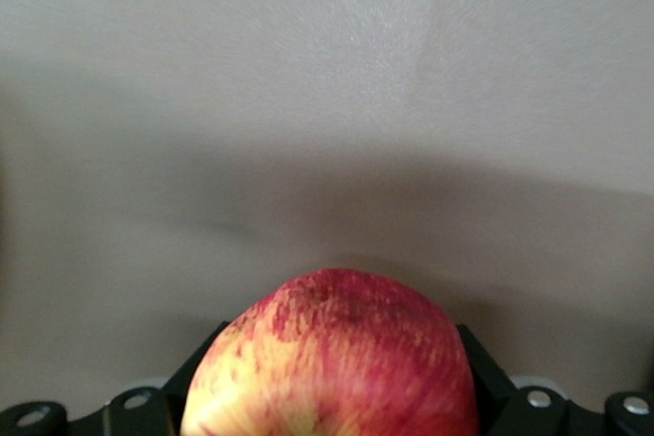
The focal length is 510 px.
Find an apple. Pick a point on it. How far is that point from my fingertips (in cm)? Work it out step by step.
Where the fingertips would meet: pixel (347, 341), depth: about 16.4 cm
Apple: pixel (344, 365), depth: about 10.4 cm
Forward = object depth - fingertip depth = 10.4 - 16.4 = -6.0 cm
Right of the fingertips: about 0.3 cm
Down from the fingertips: about -1.8 cm
Total distance = sqrt(forward^2 + right^2 + down^2) = sqrt((-6.0)^2 + 0.3^2 + (-1.8)^2) = 6.3 cm
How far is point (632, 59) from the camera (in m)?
0.18
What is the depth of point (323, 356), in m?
0.10
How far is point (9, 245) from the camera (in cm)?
18.7
